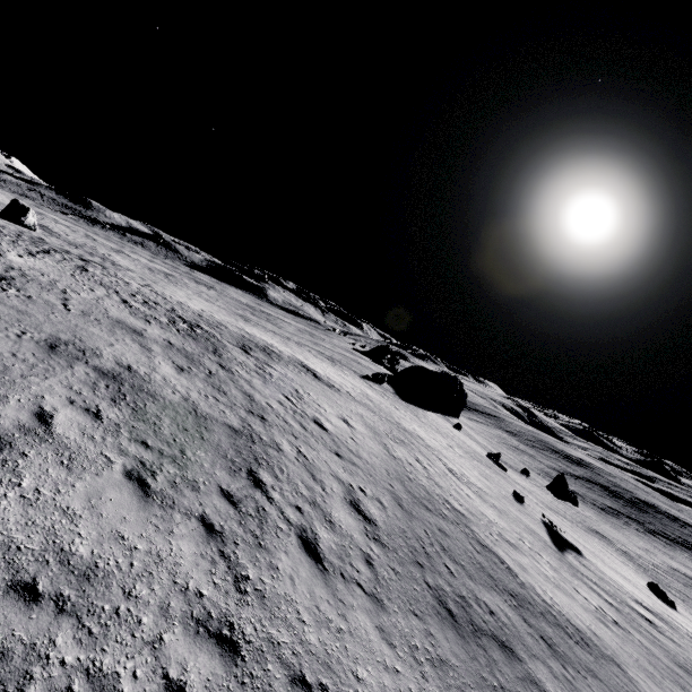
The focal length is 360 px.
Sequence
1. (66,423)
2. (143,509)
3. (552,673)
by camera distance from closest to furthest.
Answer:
(143,509)
(66,423)
(552,673)

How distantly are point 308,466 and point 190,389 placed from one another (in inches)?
192

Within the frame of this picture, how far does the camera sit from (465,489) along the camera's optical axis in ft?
70.4

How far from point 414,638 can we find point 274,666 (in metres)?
3.87

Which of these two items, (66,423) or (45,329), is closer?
(66,423)

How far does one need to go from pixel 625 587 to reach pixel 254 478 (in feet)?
93.7

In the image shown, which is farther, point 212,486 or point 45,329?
point 45,329

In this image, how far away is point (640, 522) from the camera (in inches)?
2492

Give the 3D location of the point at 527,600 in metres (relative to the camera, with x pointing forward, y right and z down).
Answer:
(12.25, 6.17, 8.68)

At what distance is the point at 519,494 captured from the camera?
3338 cm

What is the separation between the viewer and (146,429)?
9.19 metres

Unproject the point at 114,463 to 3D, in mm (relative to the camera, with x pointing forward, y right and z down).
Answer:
(7525, -4796, 2444)

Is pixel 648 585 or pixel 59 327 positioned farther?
pixel 648 585

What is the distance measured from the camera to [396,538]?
36.8ft

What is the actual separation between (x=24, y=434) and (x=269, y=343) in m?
24.6

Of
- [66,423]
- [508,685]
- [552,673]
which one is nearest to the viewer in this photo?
[66,423]

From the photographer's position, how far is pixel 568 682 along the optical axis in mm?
9531

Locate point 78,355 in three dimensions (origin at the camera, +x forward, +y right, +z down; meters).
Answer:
(10.59, -7.80, 0.30)

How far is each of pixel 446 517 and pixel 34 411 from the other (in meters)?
14.0

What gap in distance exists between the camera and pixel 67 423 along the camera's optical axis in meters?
7.75

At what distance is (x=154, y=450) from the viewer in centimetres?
864

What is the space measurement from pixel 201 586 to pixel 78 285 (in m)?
17.5

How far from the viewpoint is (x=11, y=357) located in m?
8.80
